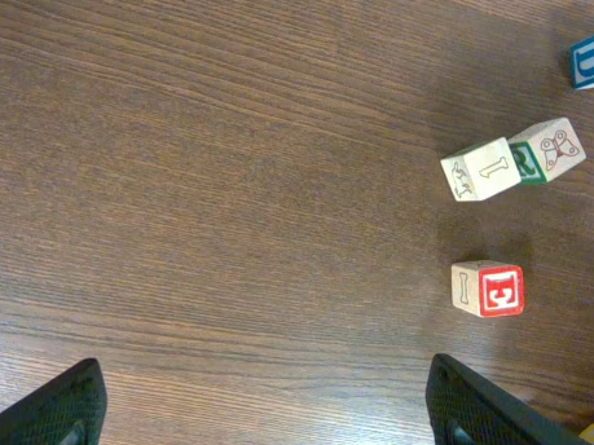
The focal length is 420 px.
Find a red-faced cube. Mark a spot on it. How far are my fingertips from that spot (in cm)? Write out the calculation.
Where the fingertips would meet: pixel (264, 379), depth ≈ 9.5 cm
Red-faced cube: pixel (488, 281), depth ≈ 25.8 cm
Ahead = object depth - fingertip depth = 25.8 - 9.5 = 16.3 cm
Right of the fingertips ≈ 13.6 cm
Down from the fingertips ≈ -0.3 cm
Straight-line distance = √(ahead² + right² + down²) = √(16.3² + 13.6² + (-0.3)²) = 21.2 cm
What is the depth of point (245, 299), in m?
0.273
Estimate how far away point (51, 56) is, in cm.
25.3
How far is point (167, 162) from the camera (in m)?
0.263
